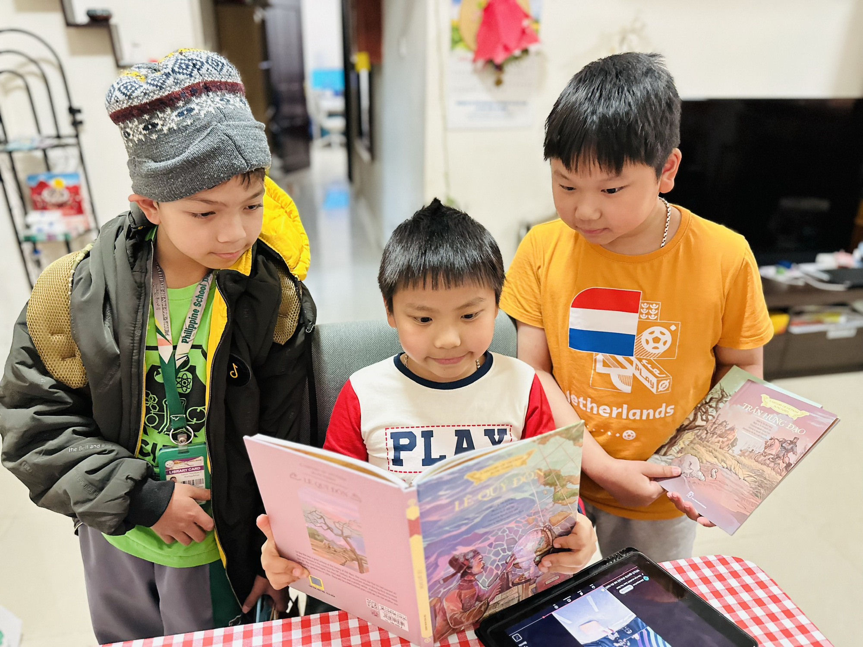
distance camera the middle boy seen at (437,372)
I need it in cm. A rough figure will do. 79 centimetres.
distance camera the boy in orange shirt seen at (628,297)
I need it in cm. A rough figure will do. 88 centimetres.
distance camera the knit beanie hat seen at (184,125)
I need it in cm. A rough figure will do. 73 centimetres.
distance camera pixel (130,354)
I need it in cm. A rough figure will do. 79 centimetres.
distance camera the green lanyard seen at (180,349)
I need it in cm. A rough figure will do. 83 centimetres.
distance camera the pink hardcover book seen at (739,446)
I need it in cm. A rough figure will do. 82 centimetres.
